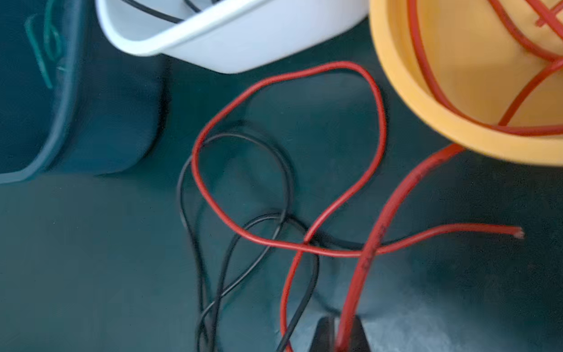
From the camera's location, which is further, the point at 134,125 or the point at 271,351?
the point at 134,125

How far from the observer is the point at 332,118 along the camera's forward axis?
0.17m

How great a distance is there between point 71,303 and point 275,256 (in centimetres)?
21.1

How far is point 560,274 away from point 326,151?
118 millimetres

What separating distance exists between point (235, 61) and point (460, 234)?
14.7 centimetres

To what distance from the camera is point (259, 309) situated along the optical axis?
0.621 feet

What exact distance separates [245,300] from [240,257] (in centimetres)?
2.4

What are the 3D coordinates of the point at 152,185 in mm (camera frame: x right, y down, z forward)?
(-94, 6, 253)

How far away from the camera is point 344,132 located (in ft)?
0.54

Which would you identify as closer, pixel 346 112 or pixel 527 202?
pixel 527 202

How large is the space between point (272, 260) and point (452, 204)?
0.345 ft

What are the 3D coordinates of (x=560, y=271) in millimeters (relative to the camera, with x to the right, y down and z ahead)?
(112, 37, 106)

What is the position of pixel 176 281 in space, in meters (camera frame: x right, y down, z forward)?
(-0.069, 0.067, 0.230)

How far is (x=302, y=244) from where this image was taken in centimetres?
16.8

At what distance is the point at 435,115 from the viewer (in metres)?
0.08

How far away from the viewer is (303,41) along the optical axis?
0.524 ft

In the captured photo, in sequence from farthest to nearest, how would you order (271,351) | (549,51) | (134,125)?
(134,125)
(271,351)
(549,51)

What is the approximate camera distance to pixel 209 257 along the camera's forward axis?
0.21 m

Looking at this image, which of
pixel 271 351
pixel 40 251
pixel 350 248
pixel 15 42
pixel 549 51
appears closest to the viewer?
pixel 549 51

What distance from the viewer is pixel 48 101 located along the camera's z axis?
0.32 meters

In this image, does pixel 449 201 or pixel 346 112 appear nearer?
pixel 449 201

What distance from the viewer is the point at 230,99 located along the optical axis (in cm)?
21.4

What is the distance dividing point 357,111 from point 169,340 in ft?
0.63
